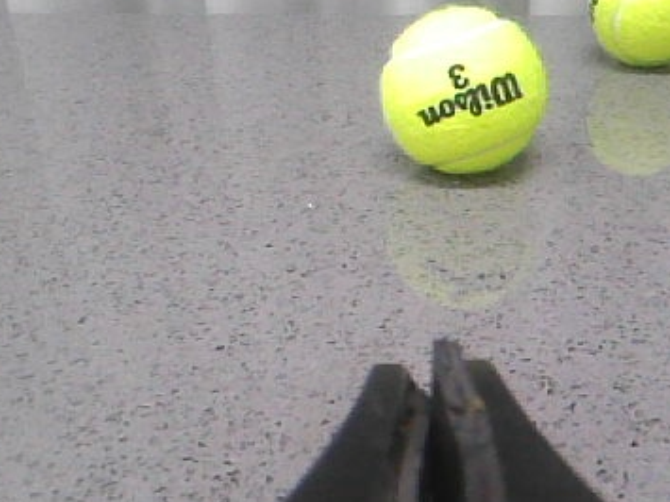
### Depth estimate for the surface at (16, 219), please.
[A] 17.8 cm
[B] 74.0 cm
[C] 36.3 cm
[C] 36.3 cm

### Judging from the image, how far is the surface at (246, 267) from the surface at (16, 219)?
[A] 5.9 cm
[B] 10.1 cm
[B] 10.1 cm

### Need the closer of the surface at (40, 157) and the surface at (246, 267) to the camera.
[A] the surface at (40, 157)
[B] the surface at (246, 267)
[B] the surface at (246, 267)

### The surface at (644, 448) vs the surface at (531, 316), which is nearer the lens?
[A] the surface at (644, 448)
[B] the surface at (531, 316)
[A] the surface at (644, 448)

